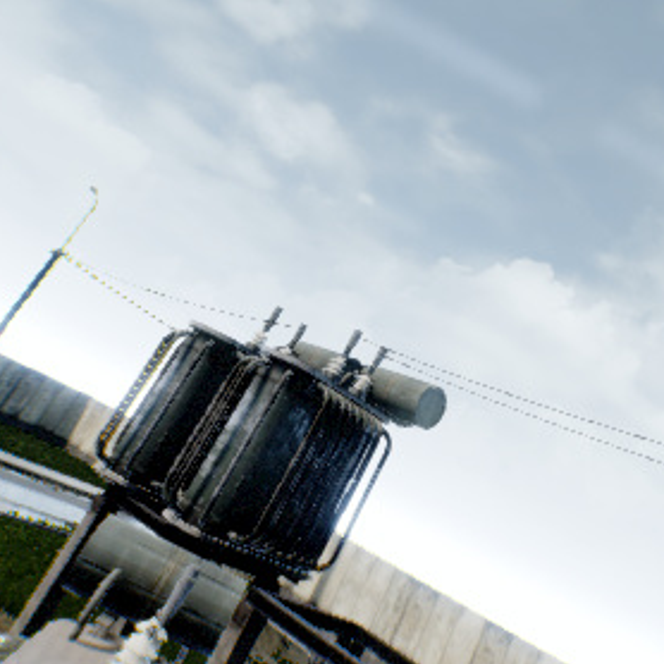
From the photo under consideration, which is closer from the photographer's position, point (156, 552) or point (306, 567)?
point (156, 552)

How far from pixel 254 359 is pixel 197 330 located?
202cm

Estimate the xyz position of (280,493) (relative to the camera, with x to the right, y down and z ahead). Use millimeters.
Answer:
(-614, 2434, 13278)

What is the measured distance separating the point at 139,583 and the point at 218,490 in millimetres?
2926

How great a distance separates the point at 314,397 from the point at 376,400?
7.45 feet

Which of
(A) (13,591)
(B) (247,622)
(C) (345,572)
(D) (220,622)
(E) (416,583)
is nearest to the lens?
(D) (220,622)

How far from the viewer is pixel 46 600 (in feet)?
47.5

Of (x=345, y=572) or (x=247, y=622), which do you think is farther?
(x=345, y=572)

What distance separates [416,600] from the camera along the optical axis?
32622mm

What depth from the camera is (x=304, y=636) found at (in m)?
10.7

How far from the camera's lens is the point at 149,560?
9654 mm

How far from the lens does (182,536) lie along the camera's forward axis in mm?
13100

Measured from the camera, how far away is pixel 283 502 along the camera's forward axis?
41.4ft

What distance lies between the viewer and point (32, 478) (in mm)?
40321

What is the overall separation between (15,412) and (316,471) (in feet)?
144

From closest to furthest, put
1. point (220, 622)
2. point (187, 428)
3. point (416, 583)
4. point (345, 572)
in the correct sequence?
point (220, 622) → point (187, 428) → point (416, 583) → point (345, 572)

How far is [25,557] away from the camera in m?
23.2

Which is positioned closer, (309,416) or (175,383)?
(309,416)

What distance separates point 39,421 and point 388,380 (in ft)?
144

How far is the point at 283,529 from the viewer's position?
12.7 m

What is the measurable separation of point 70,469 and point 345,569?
1840cm

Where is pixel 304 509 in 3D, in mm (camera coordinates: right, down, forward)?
(-246, 2788, 13662)

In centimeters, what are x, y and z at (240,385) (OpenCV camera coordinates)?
(-127, 74, 1299)
